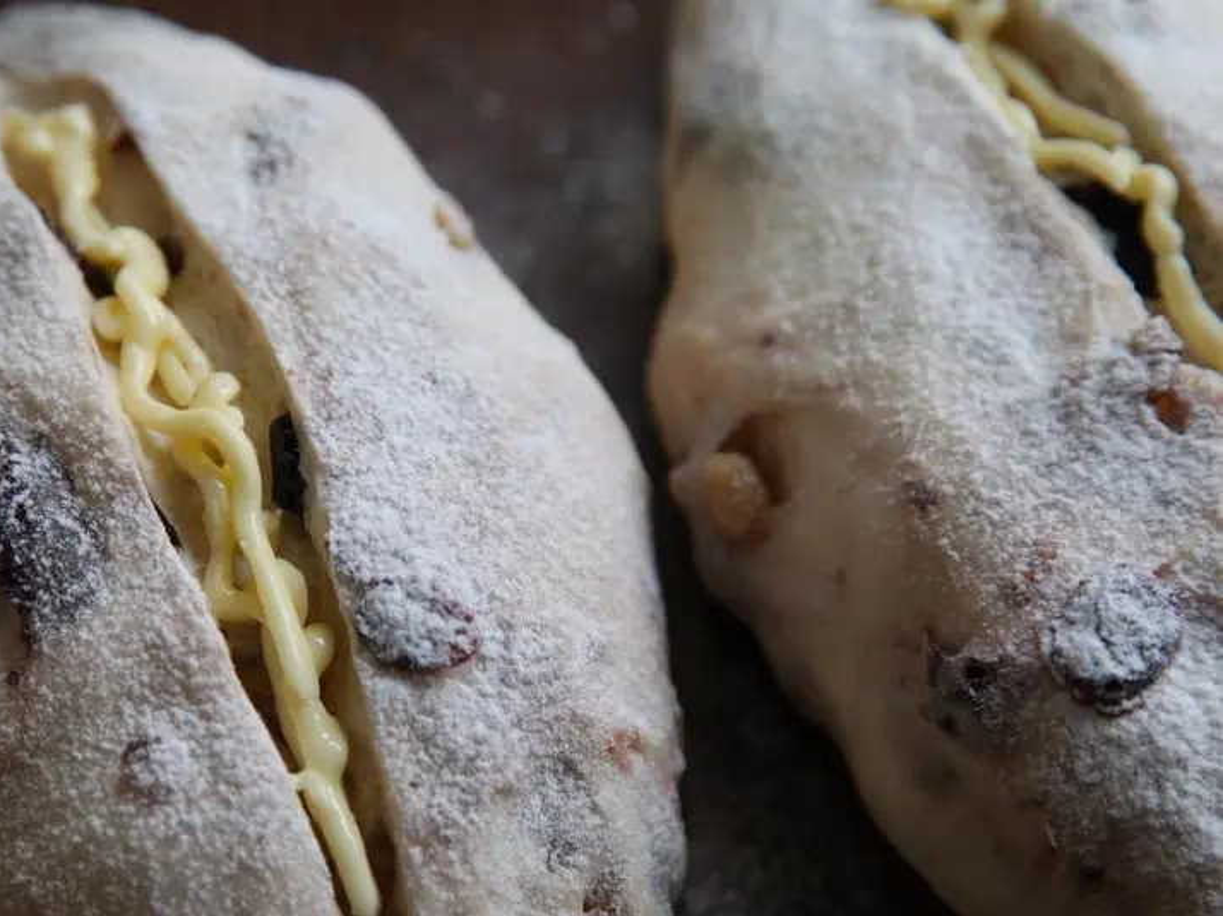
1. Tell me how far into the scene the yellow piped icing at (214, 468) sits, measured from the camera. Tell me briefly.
Close to 26.5 centimetres.
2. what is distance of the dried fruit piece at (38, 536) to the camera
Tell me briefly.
Close to 25.8 centimetres.
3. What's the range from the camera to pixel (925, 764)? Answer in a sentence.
Pixel (925, 764) sits about 27.1 centimetres away.
